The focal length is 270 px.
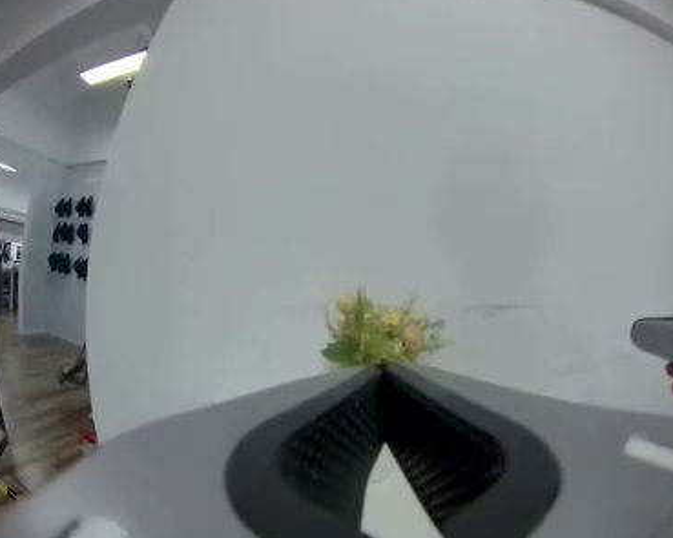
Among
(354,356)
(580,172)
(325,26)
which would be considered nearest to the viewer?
(354,356)

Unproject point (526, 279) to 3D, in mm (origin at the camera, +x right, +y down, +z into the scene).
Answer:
(382, 31, 483)

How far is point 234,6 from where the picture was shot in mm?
584

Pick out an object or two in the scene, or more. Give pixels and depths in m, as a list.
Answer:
- flowers [378,329]: 0.403 m

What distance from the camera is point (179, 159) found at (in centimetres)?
57.8

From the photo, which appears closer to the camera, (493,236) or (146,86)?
(493,236)

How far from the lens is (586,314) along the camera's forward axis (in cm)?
46.1

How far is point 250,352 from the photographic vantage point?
54.4 cm

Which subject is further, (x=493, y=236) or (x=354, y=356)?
(x=493, y=236)

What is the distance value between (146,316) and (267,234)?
34.3cm

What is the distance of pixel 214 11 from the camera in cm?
59.2

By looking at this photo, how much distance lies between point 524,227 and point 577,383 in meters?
0.379

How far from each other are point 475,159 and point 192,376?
75.8 cm

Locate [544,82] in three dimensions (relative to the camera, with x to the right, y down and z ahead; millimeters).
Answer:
(516, -461, 476)

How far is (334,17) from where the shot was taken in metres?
0.544

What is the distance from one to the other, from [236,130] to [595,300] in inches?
35.38

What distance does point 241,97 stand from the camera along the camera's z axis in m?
0.565

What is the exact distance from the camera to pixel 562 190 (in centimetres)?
47.2
